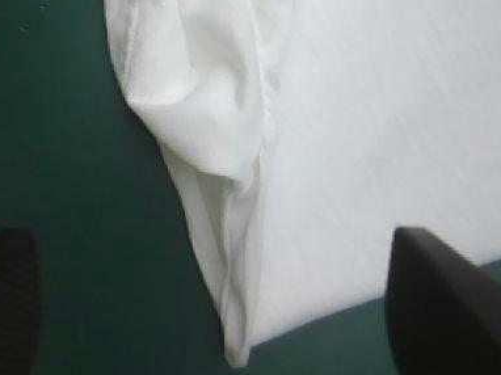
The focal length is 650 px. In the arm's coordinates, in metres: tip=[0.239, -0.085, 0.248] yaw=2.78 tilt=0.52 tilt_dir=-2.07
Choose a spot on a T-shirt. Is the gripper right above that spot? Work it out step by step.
T-shirt: at (416, 55)
Where the gripper would land: (189, 231)
Error right in the picture: about 0.110 m
Error up in the picture: about 0.079 m
Picture right, in the arm's axes = (cos(yaw), sin(yaw)) = (cos(2.78), sin(2.78)) = (-0.935, 0.354)
Picture up, in the arm's axes = (-sin(yaw), cos(yaw)) = (-0.354, -0.935)
Move = error right * picture right + error up * picture up = 0.110 * (-0.935, 0.354) + 0.079 * (-0.354, -0.935) = (-0.131, -0.035) m
New position = tip + move = (0.239, -0.085) + (-0.131, -0.035) = (0.108, -0.120) m
Distance to move = sqrt((-0.131)^2 + (-0.035)^2) = 0.136 m
Lined up (within 0.02 m)? 0.136 >= 0.02, so no
